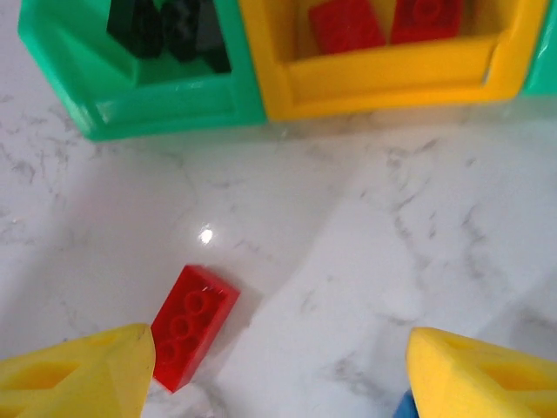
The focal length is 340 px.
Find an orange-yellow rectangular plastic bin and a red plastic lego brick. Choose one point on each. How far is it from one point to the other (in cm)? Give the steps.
Orange-yellow rectangular plastic bin: pixel (480, 65), depth ~ 15.1 cm
Red plastic lego brick: pixel (197, 305), depth ~ 19.3 cm
Gap across the image ~ 17.9 cm
Depth gap = 19.3 - 15.1 = 4.2 cm
Distance = sqrt(gap across the image**2 + depth gap**2) = sqrt(17.9**2 + 4.2**2) = 18.4 cm
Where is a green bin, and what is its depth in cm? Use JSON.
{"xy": [117, 95], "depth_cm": 19.4}
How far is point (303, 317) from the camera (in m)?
0.20
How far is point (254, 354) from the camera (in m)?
0.20
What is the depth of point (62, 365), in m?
0.07
